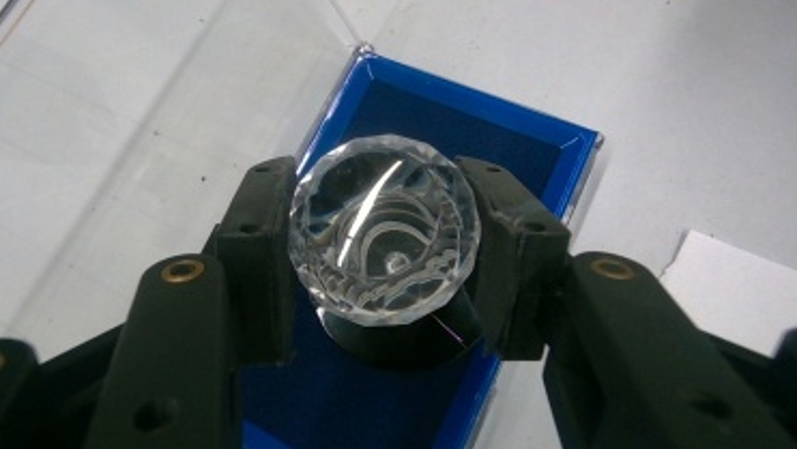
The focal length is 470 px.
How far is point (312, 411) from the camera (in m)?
0.135
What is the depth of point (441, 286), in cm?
8.8
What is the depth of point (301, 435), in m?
0.133
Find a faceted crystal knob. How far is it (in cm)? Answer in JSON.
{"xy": [383, 211], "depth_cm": 8.7}
